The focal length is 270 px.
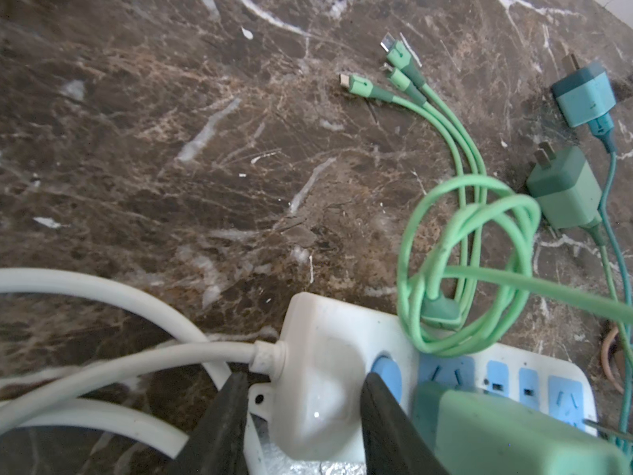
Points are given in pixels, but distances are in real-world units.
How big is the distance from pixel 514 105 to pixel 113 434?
332 millimetres

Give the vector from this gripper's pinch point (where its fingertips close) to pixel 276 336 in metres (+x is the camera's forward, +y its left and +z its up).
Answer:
(0.024, 0.013, 0.009)

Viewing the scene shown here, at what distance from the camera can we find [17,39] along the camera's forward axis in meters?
0.09

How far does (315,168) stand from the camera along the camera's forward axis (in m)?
0.14

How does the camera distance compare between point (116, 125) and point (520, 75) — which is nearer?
point (116, 125)

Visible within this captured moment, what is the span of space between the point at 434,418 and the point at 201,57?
0.566ft

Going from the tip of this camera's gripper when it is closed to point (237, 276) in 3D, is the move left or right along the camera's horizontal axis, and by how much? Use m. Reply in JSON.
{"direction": "left", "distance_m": 0.029}

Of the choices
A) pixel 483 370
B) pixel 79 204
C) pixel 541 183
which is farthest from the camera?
pixel 541 183

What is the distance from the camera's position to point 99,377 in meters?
0.08

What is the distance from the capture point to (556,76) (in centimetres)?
28.5

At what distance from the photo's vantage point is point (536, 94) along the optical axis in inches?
10.25

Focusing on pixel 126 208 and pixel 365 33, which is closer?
pixel 126 208

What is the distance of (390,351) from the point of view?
0.352ft

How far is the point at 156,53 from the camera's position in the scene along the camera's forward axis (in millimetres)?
115

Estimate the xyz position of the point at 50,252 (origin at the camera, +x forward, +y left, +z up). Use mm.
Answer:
(89, 94, -5)

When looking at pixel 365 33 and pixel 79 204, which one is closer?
pixel 79 204

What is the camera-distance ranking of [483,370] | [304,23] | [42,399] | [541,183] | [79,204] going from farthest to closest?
[541,183], [304,23], [483,370], [79,204], [42,399]

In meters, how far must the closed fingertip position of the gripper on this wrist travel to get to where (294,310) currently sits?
0.03

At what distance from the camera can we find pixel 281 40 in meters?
0.14

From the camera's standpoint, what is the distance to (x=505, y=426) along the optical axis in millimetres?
80

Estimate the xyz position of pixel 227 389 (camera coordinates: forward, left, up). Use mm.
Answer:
(82, 28, -44)

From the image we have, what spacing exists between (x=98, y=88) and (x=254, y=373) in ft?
0.42

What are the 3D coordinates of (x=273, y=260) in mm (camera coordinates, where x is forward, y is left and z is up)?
(123, 20, -10)

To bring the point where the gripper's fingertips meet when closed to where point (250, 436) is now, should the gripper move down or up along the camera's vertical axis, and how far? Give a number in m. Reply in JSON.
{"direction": "down", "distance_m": 0.021}

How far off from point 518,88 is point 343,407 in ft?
0.96

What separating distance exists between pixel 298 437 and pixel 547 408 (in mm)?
140

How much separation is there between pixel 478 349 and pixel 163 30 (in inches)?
7.43
